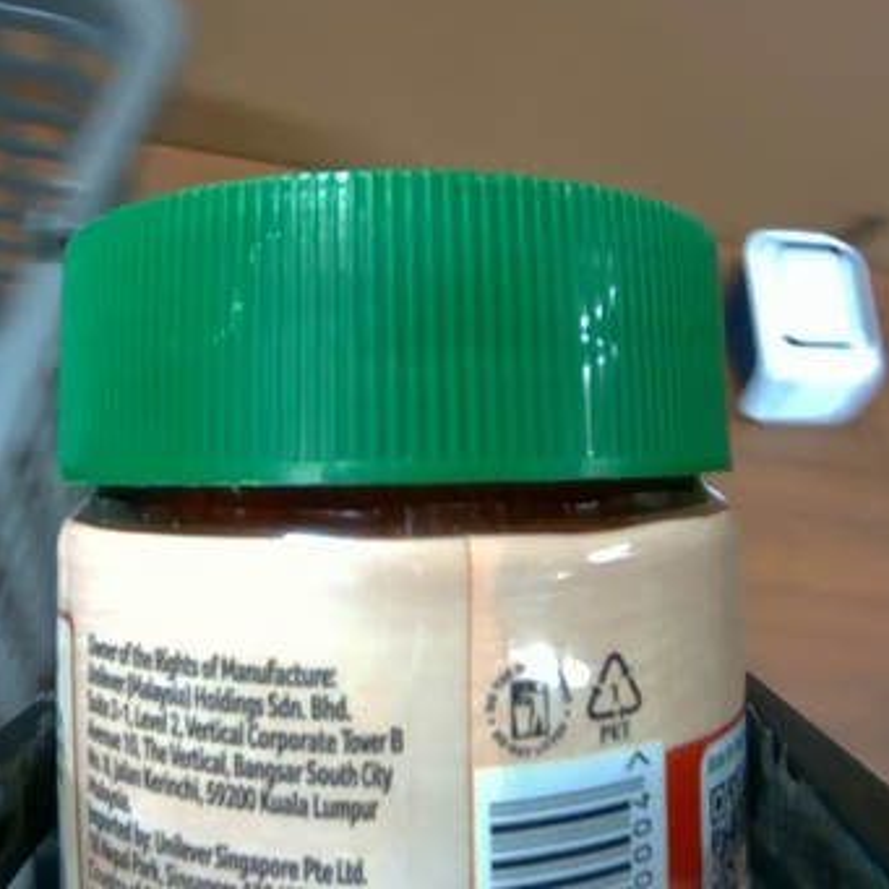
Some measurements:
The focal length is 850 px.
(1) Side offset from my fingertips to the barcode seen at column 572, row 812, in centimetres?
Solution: Right: 1.3cm.
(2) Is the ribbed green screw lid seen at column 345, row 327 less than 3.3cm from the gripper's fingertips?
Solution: No.
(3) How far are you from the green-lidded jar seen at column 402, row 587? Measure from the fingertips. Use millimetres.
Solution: 41mm.
